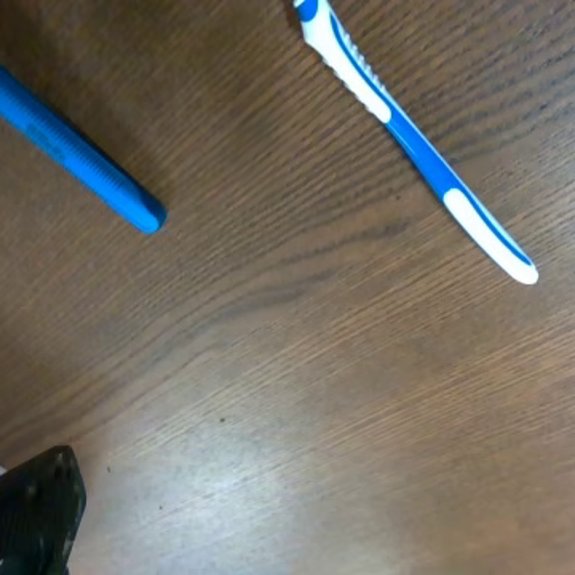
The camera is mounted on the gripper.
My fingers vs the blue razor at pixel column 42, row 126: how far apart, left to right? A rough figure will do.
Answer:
left: 10 centimeters
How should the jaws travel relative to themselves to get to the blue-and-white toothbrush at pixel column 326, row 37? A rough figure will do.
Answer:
left: 0 centimeters / up: 7 centimeters / forward: 10 centimeters
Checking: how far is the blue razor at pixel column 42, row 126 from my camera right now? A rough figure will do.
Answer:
17 centimeters
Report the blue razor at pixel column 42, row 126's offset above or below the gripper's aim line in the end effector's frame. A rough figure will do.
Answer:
up: 5 centimeters
